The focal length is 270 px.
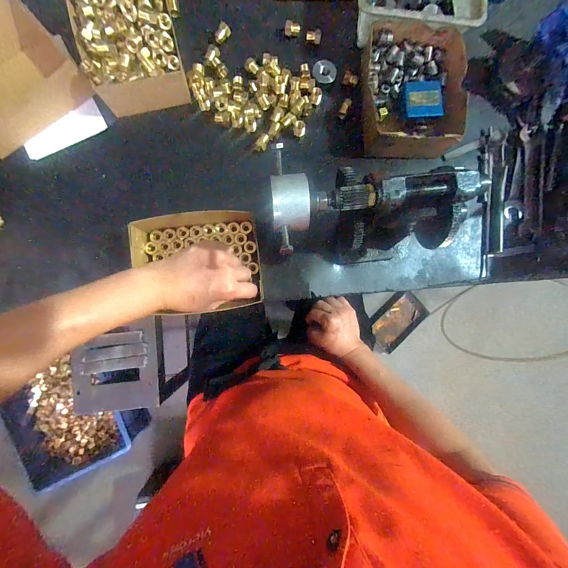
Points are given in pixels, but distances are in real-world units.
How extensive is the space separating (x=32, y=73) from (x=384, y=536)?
66.7 centimetres

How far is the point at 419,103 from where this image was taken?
379 millimetres

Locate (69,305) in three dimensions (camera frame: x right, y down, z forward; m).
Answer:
(-0.190, 0.019, 0.234)

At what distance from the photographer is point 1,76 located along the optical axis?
0.361 m

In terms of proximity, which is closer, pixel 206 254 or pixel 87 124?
pixel 206 254

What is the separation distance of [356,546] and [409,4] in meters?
0.643

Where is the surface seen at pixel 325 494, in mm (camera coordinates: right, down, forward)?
(32, 158, 200)

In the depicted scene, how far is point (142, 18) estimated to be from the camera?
33.2 centimetres

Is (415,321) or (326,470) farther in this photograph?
(415,321)

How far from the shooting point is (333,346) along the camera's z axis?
47.0cm

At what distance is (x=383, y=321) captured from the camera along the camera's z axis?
3.305 feet

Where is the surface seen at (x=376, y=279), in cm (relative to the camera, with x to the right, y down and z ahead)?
(14.0, -0.8, 40.1)

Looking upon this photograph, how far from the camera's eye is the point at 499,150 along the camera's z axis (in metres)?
0.406

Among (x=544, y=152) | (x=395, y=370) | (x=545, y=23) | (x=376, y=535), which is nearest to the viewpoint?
(x=376, y=535)

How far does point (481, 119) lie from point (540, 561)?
0.523 metres

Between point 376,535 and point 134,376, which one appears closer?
point 376,535

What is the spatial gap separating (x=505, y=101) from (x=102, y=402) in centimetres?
93.8

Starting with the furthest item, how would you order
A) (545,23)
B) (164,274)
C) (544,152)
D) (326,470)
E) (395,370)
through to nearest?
(395,370) > (544,152) > (545,23) > (164,274) > (326,470)

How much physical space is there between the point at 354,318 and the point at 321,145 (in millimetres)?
296

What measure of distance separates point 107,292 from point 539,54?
2.054 ft

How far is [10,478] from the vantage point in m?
0.793

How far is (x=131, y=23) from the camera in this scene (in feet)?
1.083

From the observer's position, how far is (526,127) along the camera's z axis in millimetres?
411
